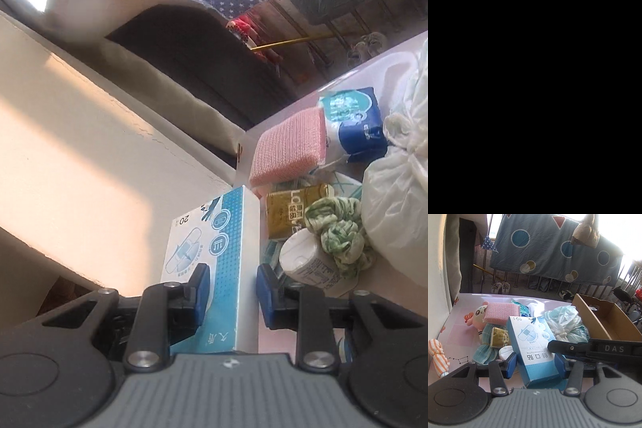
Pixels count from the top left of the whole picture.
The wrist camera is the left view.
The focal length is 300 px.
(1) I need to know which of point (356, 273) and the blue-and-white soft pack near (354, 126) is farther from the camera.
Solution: The blue-and-white soft pack near (354, 126)
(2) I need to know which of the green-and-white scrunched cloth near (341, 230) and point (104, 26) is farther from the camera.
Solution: Point (104, 26)
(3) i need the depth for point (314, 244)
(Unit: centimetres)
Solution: About 27.4 centimetres
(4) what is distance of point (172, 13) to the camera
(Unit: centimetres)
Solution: About 65.4 centimetres
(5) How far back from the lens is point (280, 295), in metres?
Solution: About 0.100 metres
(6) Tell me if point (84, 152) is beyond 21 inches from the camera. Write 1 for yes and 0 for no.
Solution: 0
